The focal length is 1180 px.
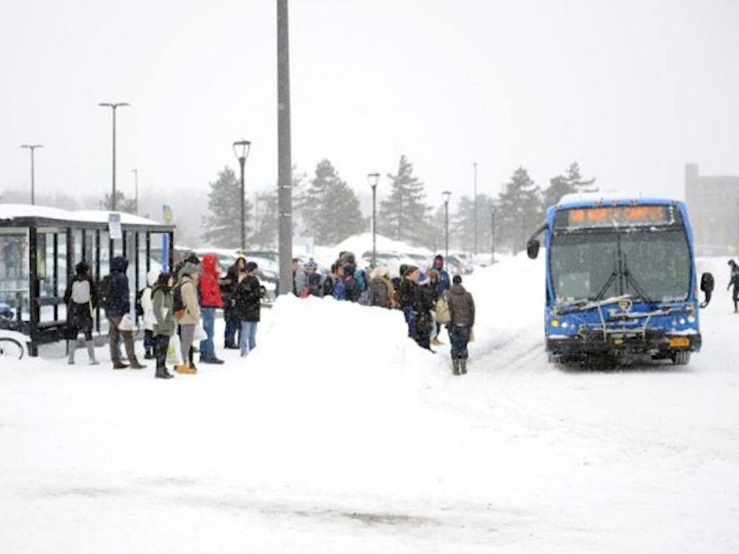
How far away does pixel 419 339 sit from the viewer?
22078mm

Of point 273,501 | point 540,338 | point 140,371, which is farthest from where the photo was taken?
point 540,338

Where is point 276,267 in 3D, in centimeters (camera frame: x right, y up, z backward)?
(-454, 48, -5728)

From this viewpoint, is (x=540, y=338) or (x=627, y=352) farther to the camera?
(x=540, y=338)

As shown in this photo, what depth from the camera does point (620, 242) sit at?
19920 millimetres

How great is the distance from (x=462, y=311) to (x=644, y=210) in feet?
11.6

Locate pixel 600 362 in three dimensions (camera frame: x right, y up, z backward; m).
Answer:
(4.36, -1.62, -22.17)

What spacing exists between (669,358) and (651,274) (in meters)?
3.19

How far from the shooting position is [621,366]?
21.4m

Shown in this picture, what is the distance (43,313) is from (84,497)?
38.9 feet

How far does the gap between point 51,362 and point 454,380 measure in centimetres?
648

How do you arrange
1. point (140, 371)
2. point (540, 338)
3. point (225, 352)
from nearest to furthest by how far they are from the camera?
point (140, 371) → point (225, 352) → point (540, 338)

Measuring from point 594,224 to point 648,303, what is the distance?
5.50 ft

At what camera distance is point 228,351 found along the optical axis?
73.2 feet

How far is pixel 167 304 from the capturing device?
57.5 feet

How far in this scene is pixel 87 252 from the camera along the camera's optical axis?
21.2 meters

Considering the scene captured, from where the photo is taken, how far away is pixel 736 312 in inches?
1486

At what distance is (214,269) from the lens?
65.4 feet

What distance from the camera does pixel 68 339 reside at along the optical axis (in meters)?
19.3

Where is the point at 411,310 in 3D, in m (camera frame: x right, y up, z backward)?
(0.80, -0.64, -22.23)

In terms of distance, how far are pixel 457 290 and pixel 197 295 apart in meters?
4.47

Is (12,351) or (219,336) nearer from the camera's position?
(12,351)
